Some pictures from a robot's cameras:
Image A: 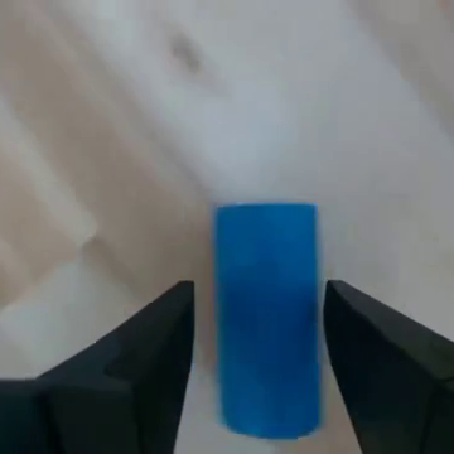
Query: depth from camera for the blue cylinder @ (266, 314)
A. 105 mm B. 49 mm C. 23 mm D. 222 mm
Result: A
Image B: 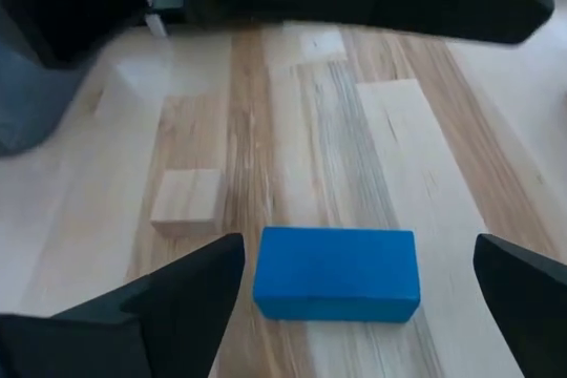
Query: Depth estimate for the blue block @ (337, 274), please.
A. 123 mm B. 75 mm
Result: A
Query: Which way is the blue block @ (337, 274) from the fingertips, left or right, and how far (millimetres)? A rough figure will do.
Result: Left 7 mm
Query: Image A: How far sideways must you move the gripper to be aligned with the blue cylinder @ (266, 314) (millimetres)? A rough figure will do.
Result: Right 1 mm
